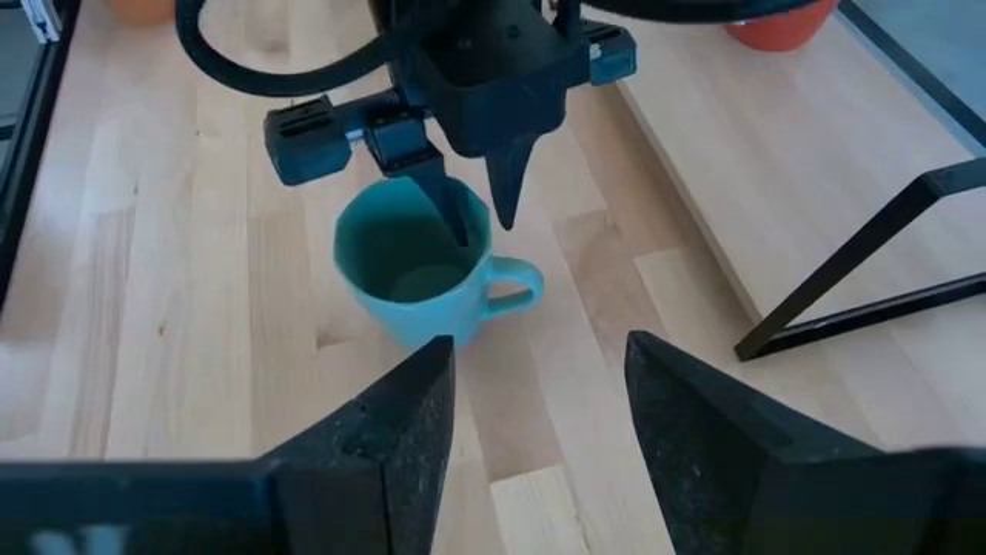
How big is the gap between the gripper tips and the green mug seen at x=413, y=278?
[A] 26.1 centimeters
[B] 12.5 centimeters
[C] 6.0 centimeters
[A]
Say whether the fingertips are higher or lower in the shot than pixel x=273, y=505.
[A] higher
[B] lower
[A]
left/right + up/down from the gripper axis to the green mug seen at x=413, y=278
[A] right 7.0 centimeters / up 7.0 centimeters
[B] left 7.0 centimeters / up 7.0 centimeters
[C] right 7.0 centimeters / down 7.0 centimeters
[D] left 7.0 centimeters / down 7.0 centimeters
[D]
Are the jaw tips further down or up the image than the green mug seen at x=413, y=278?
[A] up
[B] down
[B]
